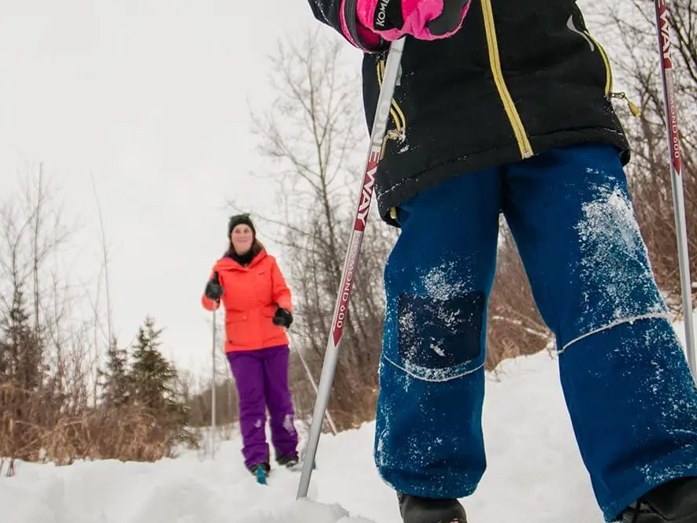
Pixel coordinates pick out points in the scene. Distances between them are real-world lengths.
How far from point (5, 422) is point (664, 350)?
4454 millimetres

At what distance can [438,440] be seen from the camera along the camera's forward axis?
1529 mm

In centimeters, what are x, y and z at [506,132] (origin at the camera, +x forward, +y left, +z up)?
(142, -36, 29)

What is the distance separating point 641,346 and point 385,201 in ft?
2.21

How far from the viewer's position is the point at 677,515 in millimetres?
1197

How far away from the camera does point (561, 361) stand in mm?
1449

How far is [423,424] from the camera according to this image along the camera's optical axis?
1.53m

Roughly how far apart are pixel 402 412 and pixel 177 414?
1638 centimetres

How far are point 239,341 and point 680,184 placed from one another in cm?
411

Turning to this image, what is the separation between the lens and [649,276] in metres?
1.39

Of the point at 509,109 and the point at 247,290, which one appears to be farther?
the point at 247,290

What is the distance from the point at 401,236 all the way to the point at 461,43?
0.48m

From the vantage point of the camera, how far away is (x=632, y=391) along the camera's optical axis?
129 cm

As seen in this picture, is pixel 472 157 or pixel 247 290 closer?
pixel 472 157

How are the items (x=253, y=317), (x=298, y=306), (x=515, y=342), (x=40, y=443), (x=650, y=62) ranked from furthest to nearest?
(x=298, y=306) > (x=650, y=62) > (x=515, y=342) > (x=253, y=317) > (x=40, y=443)

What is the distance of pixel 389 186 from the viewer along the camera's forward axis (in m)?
1.58

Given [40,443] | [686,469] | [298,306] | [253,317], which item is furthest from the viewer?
[298,306]

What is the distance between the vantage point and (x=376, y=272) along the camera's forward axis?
16247 millimetres

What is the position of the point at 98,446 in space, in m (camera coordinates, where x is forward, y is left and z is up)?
(5.19, 2.05, -1.51)

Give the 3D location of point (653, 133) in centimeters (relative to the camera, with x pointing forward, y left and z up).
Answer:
(744, -360, 152)

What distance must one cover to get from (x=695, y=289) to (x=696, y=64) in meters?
5.48

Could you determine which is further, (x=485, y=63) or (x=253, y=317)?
(x=253, y=317)

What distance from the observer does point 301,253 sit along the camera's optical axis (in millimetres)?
16613
